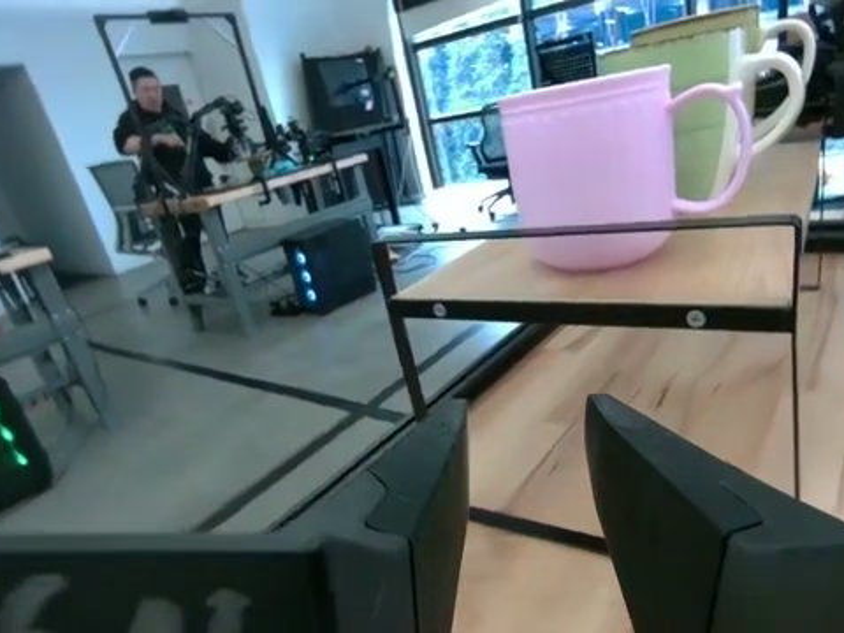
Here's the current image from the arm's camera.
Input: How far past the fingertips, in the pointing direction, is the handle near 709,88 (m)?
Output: roughly 0.183m
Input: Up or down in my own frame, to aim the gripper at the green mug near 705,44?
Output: up
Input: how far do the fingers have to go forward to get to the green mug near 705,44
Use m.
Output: roughly 0.252m
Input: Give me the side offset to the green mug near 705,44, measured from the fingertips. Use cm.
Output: 11.9cm to the right
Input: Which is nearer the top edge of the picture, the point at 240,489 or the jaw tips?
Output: the jaw tips
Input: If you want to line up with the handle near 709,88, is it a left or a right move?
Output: right
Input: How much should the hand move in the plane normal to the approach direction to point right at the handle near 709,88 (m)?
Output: 0.098m to the right, 0.067m up
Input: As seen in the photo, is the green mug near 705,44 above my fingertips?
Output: yes
